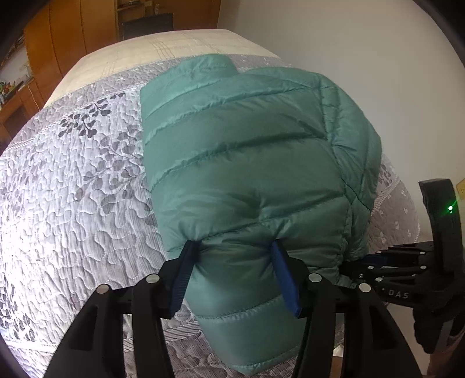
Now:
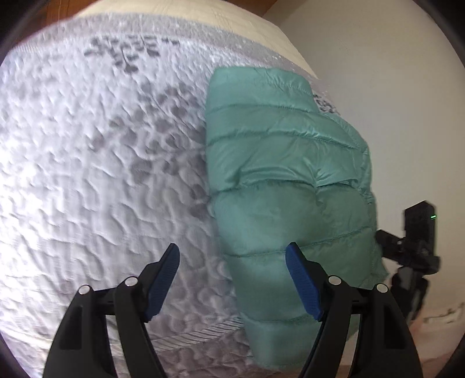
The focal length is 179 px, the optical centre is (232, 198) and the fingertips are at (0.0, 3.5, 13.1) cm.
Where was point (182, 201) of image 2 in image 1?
[139, 215]
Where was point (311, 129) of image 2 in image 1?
[215, 97]
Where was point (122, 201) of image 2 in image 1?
[99, 228]
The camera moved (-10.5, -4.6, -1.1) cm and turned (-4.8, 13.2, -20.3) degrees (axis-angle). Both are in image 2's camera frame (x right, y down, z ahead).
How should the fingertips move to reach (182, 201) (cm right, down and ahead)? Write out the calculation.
Same point in image 1: (139, 215)
Lens distortion: too large to triangulate
Estimated depth ≈ 18.1 cm
Right of the camera = (x − centre x) × depth ÷ focal length = (182 − 232) × 18.1 ÷ 179 = -5.1 cm
Down from the camera = (y − centre y) × depth ÷ focal length = (201 − 198) × 18.1 ÷ 179 = 0.3 cm
From the fingertips = (right, down, depth) − fingertips = (-5.1, 0.3, 18.1) − (0.0, 3.5, 13.1) = (-5.1, -3.2, 5.0) cm
Between the fingers? no
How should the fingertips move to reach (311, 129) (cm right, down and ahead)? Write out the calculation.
Same point in image 1: (215, 97)
Lens distortion: too large to triangulate
Estimated depth ≈ 16.2 cm
Right of the camera ≈ 8.1 cm
Down from the camera ≈ -7.1 cm
From the fingertips = (right, down, depth) − fingertips = (8.1, -7.1, 16.2) − (0.0, 3.5, 13.1) = (8.1, -10.6, 3.1) cm
Between the fingers? no
